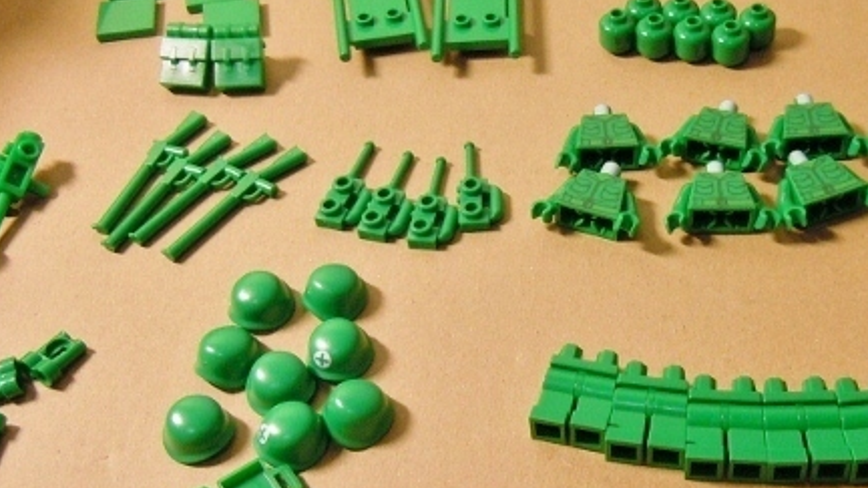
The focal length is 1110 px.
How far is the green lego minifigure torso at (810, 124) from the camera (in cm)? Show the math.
Endpoints: (765, 144), (866, 141)
Actual size ≈ 2.6 cm
Size in pixels = √((866 − 765)² + (144 − 141)²) = 101 px
Depth = focal length × actual size / size in pixels = 1110 × 2.6 / 101 = 28.6 cm
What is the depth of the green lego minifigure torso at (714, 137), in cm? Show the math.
Endpoints: (660, 143), (767, 156)
Actual size ≈ 2.7 cm
Size in pixels = √((767 − 660)² + (156 − 143)²) = 108 px
Depth = focal length × actual size / size in pixels = 1110 × 2.7 / 108 = 27.8 cm
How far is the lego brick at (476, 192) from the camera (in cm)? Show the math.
Endpoints: (472, 142), (472, 232)
Actual size ≈ 2.2 cm
Size in pixels = 232 − 142 = 90 px
Depth = focal length × actual size / size in pixels = 1110 × 2.2 / 90 = 27.1 cm
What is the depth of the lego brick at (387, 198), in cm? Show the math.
Endpoints: (408, 151), (376, 241)
Actual size ≈ 2.3 cm
Size in pixels = √((408 − 376)² + (241 − 151)²) = 96 px
Depth = focal length × actual size / size in pixels = 1110 × 2.3 / 96 = 26.6 cm
